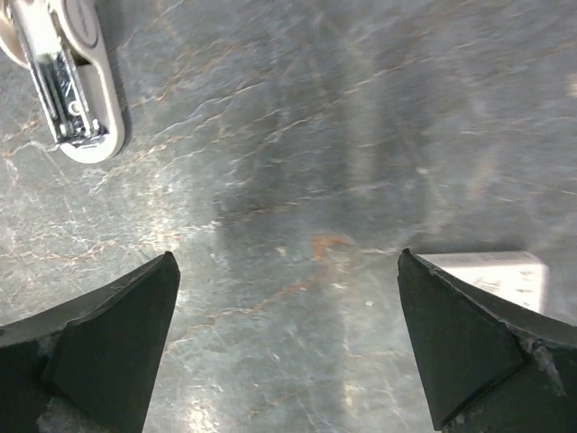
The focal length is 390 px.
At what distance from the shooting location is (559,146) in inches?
6.57

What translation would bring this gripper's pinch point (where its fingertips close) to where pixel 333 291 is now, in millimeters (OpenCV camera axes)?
(22, 19, 40)

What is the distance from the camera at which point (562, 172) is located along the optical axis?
170 millimetres

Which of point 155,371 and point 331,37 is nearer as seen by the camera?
point 155,371

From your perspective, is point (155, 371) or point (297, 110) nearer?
point (155, 371)

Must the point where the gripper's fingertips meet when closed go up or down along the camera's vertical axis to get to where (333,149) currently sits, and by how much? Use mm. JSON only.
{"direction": "up", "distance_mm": 46}

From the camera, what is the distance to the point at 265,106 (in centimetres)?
16.5

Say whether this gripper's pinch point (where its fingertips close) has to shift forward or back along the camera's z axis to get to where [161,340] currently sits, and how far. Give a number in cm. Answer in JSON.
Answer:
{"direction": "back", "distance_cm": 1.9}

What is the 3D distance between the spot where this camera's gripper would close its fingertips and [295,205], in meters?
0.036

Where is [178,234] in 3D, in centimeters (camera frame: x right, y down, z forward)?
(-5.2, 0.8, 18.3)

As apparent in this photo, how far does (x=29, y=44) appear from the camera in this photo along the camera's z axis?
0.467 feet

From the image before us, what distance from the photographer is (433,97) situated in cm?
16.3

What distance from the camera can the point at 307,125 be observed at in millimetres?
167

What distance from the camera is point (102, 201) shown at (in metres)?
0.179

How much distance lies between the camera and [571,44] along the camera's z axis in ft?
0.510

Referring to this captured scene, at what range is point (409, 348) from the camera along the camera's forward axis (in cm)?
19.7

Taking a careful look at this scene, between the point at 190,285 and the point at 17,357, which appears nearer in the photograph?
the point at 17,357

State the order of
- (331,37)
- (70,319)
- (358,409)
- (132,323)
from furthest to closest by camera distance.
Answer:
(358,409) → (331,37) → (132,323) → (70,319)

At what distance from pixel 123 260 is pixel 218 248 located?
0.047 metres

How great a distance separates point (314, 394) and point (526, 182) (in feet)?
0.485

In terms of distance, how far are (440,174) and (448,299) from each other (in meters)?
0.085

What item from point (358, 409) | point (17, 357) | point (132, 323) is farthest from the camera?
point (358, 409)

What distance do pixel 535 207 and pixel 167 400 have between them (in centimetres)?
20.9

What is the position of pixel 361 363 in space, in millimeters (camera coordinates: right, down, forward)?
(38, 76, 200)

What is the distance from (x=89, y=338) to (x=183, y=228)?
10.0 centimetres

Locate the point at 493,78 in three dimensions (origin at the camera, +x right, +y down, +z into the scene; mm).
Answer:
(85, -57, 160)

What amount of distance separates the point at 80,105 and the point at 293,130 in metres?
0.085
